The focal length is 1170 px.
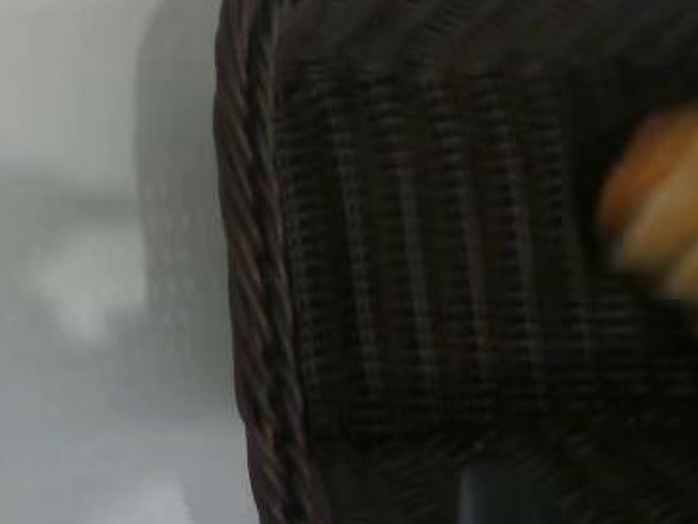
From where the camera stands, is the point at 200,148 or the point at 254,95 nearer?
the point at 254,95

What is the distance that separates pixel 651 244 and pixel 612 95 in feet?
0.203

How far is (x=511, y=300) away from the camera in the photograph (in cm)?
43.4

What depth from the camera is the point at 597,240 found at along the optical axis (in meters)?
0.445

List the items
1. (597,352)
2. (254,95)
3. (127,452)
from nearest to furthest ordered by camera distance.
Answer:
1. (254,95)
2. (127,452)
3. (597,352)

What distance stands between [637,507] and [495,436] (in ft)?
0.213

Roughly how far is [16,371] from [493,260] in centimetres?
17.4

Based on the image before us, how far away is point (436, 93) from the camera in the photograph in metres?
0.428

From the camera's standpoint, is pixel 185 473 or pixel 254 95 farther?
pixel 185 473

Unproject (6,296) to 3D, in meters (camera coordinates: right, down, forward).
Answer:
(-0.116, 0.012, 0.393)

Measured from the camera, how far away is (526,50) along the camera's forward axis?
42.6 centimetres

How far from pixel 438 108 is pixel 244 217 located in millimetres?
136

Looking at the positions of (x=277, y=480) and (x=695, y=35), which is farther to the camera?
(x=695, y=35)

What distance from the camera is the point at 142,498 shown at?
0.405m

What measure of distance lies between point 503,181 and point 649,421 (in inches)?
4.05

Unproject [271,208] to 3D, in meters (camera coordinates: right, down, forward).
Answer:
(-0.021, -0.015, 0.316)

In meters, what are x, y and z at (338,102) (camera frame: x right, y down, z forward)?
(-0.004, -0.057, 0.418)

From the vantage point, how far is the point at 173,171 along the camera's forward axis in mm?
412

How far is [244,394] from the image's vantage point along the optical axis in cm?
31.9

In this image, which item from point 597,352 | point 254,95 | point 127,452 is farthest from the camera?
point 597,352

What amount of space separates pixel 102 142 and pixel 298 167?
0.226 feet

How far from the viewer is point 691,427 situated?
0.436 metres

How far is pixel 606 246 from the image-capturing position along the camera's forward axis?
0.441 meters
